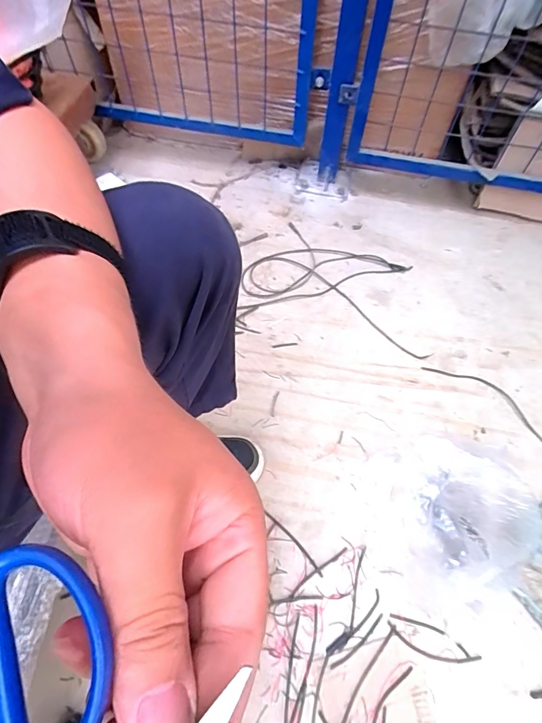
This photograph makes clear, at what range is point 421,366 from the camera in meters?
0.796

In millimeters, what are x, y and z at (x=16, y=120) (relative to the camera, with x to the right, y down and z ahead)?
(-145, -138, 229)

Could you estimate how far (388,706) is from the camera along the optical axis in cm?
52.3

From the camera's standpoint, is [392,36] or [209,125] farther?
[209,125]

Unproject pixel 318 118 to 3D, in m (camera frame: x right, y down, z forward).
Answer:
(0.124, -0.628, 1.033)

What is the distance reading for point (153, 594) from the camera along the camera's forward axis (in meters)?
0.107

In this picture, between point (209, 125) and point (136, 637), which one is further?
point (209, 125)

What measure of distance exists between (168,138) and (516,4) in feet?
2.892

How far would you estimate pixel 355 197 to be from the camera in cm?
106.3

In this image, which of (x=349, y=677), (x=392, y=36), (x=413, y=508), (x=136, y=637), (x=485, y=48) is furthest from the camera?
(x=392, y=36)

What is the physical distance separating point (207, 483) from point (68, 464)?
42 millimetres

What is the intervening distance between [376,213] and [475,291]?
320mm

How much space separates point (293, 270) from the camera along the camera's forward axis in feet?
3.018

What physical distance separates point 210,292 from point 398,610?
0.551 meters

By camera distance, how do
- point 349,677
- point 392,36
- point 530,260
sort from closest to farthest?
point 349,677, point 392,36, point 530,260

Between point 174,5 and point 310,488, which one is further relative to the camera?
point 174,5

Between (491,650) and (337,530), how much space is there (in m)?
0.255

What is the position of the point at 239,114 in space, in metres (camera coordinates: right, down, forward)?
(-0.083, -0.642, 1.040)

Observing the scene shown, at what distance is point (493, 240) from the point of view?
97.9cm

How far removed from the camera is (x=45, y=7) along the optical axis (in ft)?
2.311

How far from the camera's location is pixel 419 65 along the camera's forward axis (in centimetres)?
83.6

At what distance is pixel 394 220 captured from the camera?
3.312 ft

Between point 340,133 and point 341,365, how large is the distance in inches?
24.84
